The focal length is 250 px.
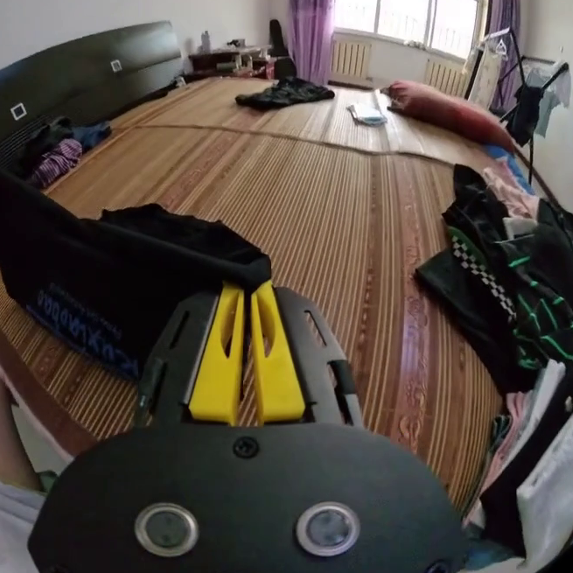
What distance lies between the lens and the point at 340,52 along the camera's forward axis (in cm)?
302.3

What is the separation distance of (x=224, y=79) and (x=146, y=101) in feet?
2.429

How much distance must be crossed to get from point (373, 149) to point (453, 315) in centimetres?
75.2

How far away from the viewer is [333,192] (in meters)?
0.742

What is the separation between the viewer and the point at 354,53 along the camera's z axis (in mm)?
2970

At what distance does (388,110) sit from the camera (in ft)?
3.778

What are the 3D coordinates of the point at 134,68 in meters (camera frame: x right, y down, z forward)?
(-1.166, -1.721, 1.197)

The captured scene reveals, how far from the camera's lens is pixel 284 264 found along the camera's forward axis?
0.591 m

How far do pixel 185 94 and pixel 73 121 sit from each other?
87.7 centimetres

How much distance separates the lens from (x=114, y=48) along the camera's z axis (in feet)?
3.082

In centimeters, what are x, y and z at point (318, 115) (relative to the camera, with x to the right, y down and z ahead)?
(20.3, -88.3, 110.5)

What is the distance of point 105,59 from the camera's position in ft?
3.054

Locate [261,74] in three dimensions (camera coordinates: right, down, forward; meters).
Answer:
(-0.198, -2.364, 2.116)

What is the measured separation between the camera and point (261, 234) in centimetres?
63.7

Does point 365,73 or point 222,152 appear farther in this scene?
point 365,73

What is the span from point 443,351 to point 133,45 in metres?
2.580

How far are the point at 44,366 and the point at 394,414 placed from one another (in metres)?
0.724

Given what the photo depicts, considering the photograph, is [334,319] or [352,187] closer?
[334,319]

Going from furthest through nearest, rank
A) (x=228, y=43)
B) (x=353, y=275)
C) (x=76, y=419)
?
(x=228, y=43), (x=353, y=275), (x=76, y=419)

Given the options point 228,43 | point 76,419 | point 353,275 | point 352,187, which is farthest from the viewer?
point 228,43

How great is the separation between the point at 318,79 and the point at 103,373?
195.67 inches

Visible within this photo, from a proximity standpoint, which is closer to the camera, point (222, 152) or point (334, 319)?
point (334, 319)

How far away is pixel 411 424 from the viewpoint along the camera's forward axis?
0.377 metres
